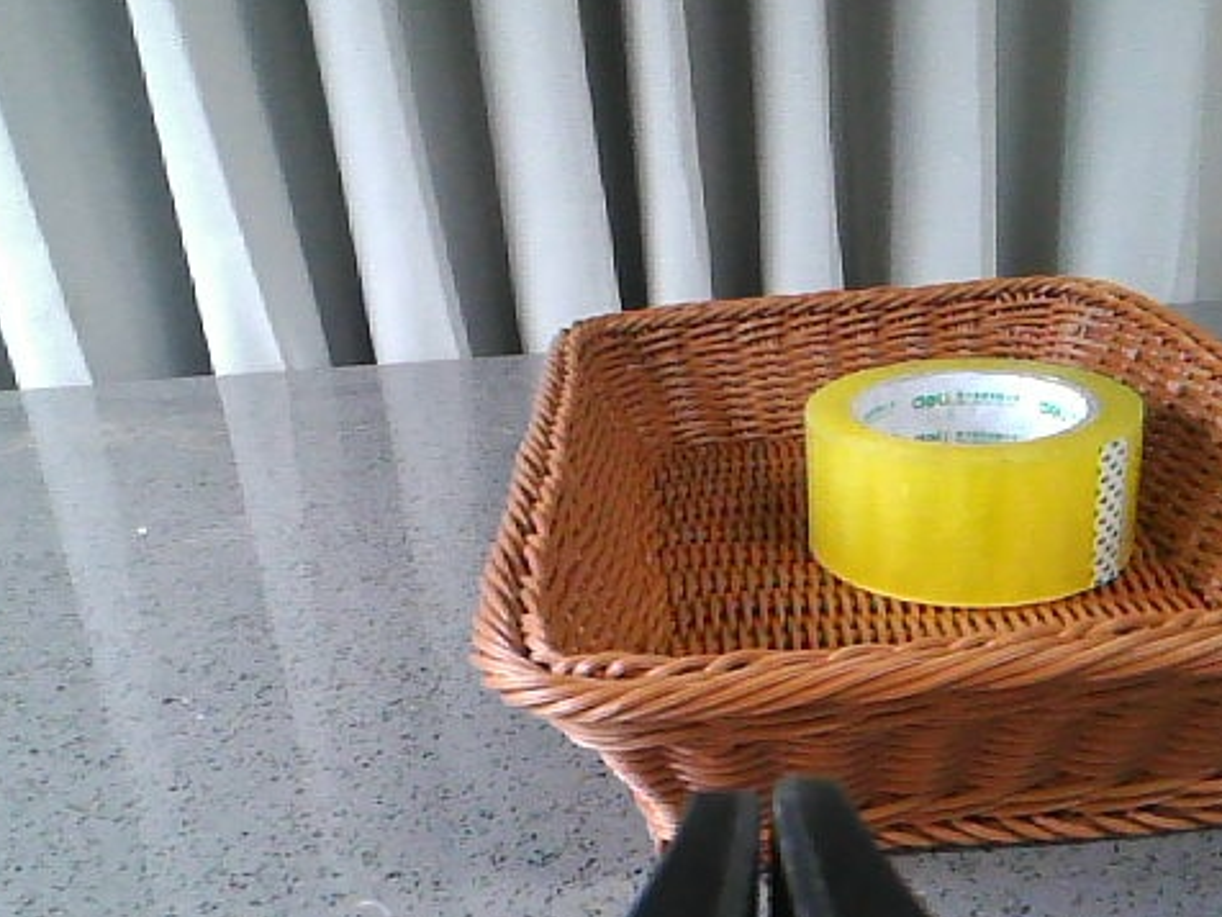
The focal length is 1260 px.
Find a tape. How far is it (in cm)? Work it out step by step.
Location: (974, 481)
Endpoints: (807, 484), (1138, 484)
Size in the image = 1138 - 807 = 331 px
Actual size: about 10.8 cm
Depth = focal length * actual size / size in the image = 1260 * 10.8 / 331 = 41.1 cm
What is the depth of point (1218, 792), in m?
0.30
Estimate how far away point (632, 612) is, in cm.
38.8
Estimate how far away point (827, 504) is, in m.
0.42
